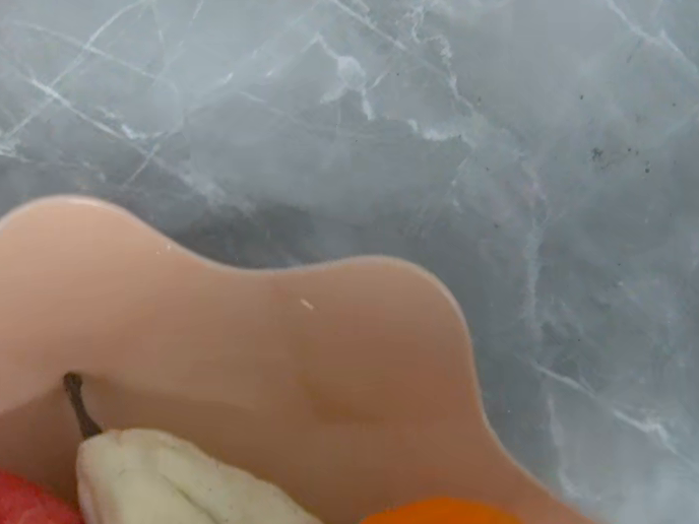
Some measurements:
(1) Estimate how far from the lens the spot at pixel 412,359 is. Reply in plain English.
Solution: I'd estimate 19.1cm.
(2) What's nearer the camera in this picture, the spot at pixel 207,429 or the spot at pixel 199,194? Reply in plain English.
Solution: The spot at pixel 207,429 is closest.
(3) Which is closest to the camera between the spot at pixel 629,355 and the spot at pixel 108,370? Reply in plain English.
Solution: Should be the spot at pixel 108,370.
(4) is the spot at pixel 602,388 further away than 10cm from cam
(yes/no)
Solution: Yes.
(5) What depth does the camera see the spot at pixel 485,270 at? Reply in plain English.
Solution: Depth: 26.7cm.
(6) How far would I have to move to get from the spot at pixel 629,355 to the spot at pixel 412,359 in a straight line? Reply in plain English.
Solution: Somewhere around 12.2cm.
